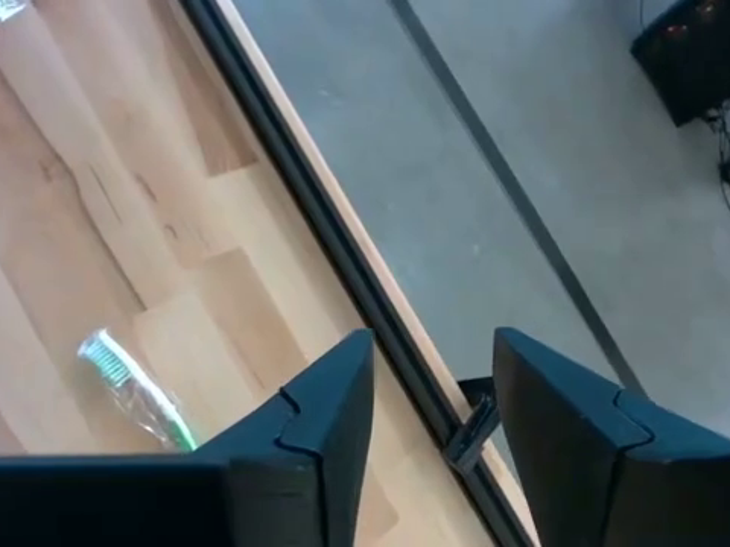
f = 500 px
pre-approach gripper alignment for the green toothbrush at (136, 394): 0.168 meters to the left / 0.119 meters down
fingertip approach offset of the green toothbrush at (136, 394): 0.155 meters
